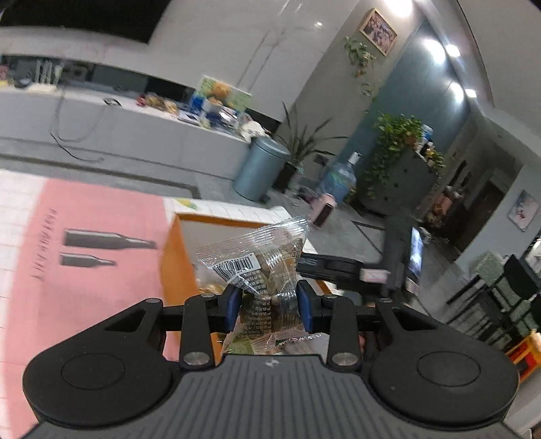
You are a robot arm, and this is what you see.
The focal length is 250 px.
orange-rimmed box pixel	(x=170, y=257)
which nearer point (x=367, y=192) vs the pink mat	the pink mat
